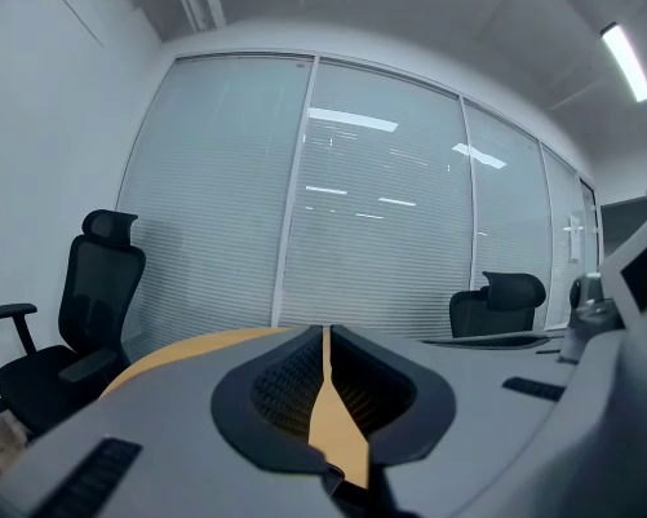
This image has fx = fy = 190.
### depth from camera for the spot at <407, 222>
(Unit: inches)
36 in.

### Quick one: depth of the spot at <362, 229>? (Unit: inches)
35 in.

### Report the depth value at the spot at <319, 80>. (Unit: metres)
0.84 m.

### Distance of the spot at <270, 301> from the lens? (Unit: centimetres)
87 cm.

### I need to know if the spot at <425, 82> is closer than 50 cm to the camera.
No.

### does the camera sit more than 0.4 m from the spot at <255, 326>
Yes.

